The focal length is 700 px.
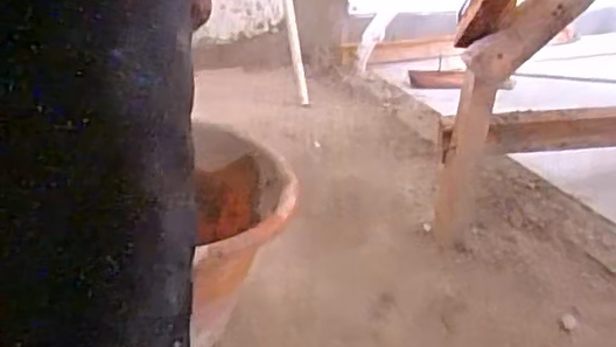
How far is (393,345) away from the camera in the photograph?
908 mm

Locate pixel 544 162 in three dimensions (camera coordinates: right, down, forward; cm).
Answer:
(45.6, -1.5, 132.0)

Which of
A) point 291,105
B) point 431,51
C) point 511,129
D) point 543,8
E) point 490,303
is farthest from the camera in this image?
point 431,51

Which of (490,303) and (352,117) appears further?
(352,117)

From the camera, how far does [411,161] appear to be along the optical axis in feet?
4.441

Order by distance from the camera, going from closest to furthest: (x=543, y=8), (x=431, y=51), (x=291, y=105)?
(x=543, y=8) → (x=291, y=105) → (x=431, y=51)

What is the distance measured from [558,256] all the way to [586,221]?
0.299 ft

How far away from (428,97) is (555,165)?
39.2 centimetres

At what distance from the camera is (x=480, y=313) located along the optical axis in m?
0.934

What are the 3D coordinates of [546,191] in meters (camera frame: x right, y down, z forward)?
(0.405, 0.035, 1.165)

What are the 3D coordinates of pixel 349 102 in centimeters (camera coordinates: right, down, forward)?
(9.5, -16.4, 164.0)

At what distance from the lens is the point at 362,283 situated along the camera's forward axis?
3.419ft

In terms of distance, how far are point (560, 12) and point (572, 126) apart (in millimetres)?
260

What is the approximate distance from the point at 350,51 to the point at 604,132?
2.497ft

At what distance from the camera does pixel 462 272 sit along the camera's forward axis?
1028mm

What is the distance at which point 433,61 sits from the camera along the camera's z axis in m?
1.660

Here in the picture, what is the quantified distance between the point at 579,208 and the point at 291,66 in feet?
2.433

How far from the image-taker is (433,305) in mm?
962

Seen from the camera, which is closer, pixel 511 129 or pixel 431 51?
pixel 511 129

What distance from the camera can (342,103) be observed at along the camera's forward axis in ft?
5.373

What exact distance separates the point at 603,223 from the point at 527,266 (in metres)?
0.162

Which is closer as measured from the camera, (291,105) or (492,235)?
(492,235)

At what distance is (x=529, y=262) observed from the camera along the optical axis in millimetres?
1036
